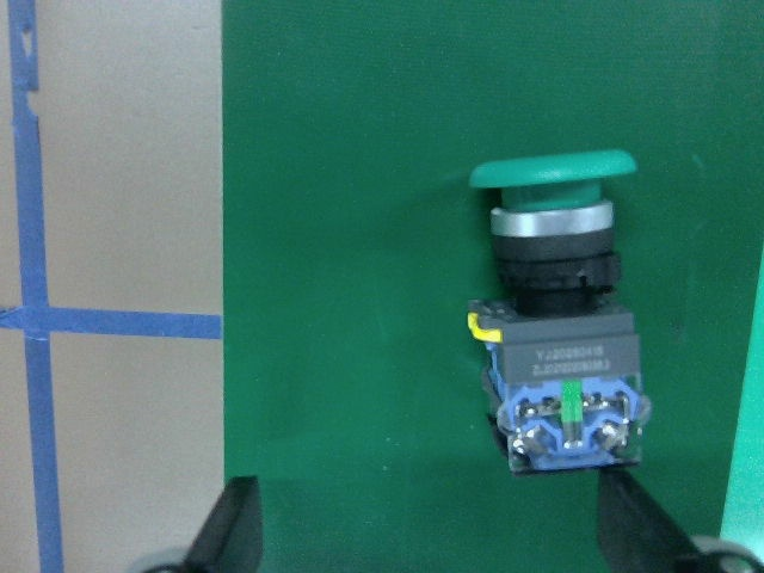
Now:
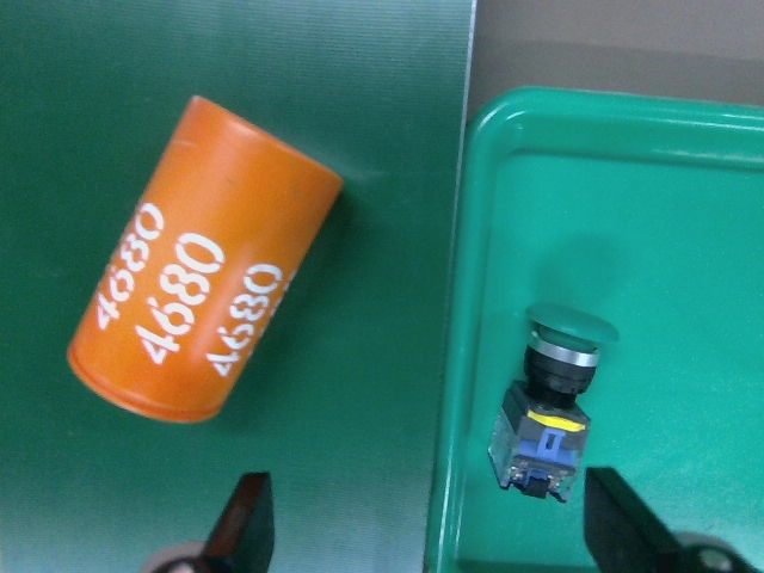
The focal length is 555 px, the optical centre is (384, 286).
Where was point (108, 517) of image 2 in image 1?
out of view
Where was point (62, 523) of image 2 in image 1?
out of view
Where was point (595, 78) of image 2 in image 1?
out of view
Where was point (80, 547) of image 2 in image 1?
out of view
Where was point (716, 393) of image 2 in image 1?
out of view
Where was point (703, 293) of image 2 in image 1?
out of view
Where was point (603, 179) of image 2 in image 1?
out of view
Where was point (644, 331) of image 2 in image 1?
out of view
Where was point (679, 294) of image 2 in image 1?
out of view
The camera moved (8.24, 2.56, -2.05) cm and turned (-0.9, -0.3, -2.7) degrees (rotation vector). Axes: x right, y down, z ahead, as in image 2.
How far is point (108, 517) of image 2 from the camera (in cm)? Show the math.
In image 1: out of view, so can't triangulate
Estimated depth ~ 19.5 cm
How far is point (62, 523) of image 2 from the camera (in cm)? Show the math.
In image 1: out of view, so can't triangulate
Estimated depth ~ 19.5 cm
